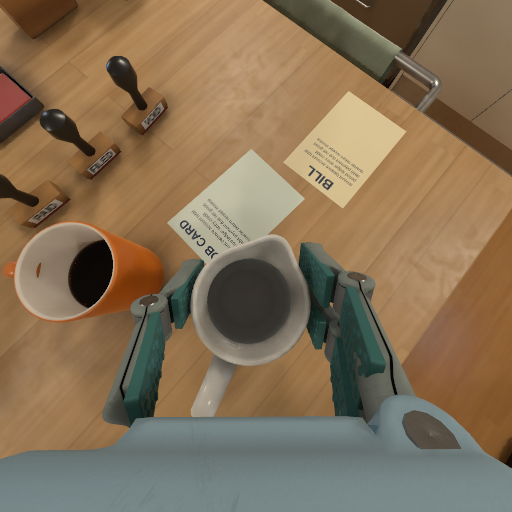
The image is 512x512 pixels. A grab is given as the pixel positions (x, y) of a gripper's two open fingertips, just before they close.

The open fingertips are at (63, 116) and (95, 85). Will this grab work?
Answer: No

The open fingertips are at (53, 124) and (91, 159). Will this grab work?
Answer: Yes

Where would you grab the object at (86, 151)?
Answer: [[47, 144], [100, 130]]

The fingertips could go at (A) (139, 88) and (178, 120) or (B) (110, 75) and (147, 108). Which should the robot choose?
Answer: B

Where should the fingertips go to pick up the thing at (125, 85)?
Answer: [[118, 108], [143, 70]]

